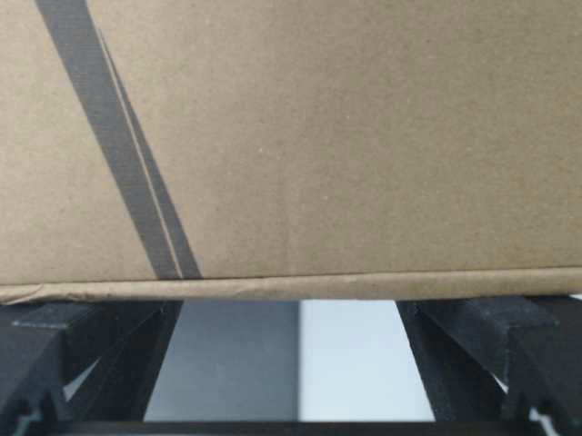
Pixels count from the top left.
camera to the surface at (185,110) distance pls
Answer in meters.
0.083 meters
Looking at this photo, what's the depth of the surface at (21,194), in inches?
3.5 inches
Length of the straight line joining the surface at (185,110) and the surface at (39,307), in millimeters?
42 millimeters
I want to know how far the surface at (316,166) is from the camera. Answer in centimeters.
8.7 centimeters
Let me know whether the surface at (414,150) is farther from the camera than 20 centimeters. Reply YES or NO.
NO
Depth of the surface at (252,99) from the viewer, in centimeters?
8.2 centimeters
